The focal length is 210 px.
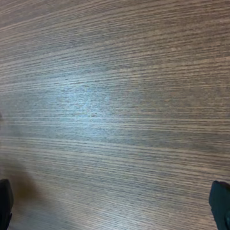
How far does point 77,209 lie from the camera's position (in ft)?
0.717

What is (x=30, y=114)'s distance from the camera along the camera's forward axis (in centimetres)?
24.1

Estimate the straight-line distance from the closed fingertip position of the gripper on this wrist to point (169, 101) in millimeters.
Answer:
96

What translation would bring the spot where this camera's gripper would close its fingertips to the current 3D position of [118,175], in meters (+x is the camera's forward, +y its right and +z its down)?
(0.098, 0.003, 0.022)

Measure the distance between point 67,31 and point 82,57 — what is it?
33 mm

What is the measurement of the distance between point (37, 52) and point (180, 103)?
16.4 centimetres

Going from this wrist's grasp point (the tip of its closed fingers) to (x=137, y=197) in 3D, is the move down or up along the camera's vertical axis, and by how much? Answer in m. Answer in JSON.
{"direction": "down", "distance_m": 0.039}

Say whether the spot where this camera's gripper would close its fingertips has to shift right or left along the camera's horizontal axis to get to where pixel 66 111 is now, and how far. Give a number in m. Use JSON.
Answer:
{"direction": "left", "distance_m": 0.050}

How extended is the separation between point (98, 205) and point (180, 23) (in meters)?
0.181

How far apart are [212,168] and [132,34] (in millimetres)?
126

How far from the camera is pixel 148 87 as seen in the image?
0.571 ft

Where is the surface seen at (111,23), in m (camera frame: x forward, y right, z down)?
(0.185, -0.003, -0.082)

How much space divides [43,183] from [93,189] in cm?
7.0

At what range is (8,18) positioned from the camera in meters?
0.246

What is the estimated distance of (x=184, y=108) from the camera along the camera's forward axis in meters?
0.162

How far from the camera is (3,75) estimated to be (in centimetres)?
25.9

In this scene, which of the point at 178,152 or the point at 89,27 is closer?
the point at 178,152

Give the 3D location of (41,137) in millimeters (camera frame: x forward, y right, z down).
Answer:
(236, -84, 25)

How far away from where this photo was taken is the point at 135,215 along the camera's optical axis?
0.188 m

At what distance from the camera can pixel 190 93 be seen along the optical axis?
0.522ft

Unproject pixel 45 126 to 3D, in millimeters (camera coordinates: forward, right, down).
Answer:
(232, -78, 13)

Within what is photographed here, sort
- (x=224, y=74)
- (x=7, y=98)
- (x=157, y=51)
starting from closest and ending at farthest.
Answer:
(x=224, y=74)
(x=157, y=51)
(x=7, y=98)

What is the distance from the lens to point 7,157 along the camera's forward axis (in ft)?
0.873

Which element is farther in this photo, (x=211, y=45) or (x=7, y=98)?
(x=7, y=98)

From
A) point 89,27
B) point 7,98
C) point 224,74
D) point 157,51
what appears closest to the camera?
point 224,74

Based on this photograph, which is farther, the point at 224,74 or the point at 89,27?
the point at 89,27

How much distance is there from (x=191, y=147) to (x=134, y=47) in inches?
3.76
